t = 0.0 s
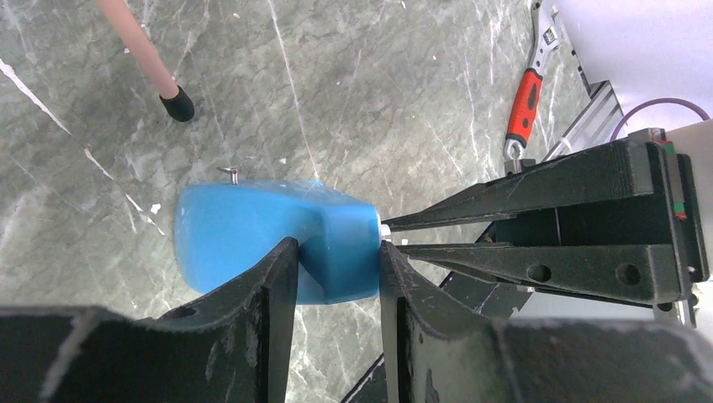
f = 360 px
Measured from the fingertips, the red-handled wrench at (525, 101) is 43.3 centimeters away.
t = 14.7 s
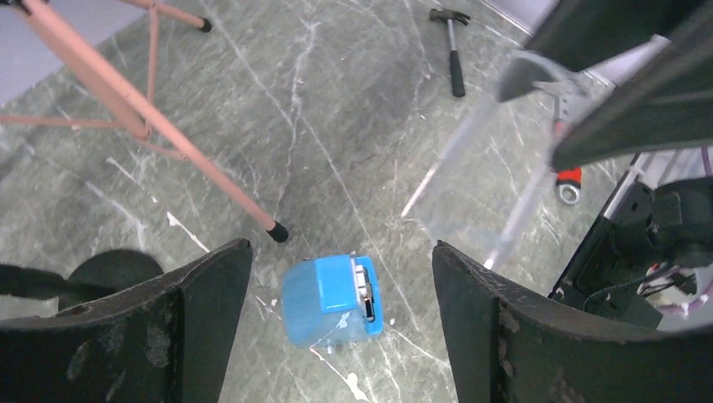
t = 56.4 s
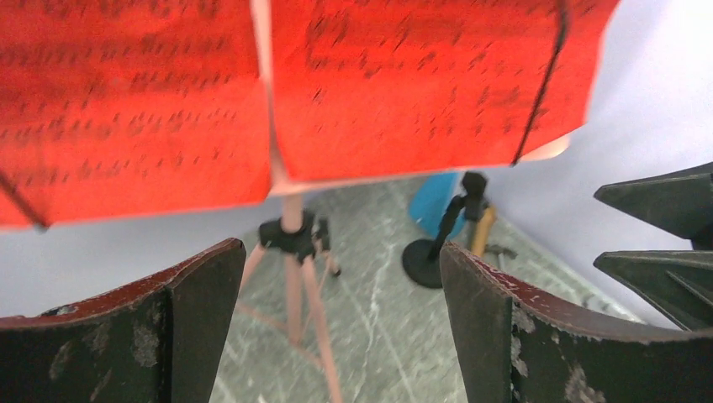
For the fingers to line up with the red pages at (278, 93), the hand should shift 3.7 centimeters left.
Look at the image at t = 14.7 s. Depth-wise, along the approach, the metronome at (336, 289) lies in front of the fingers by 2.9 centimeters.
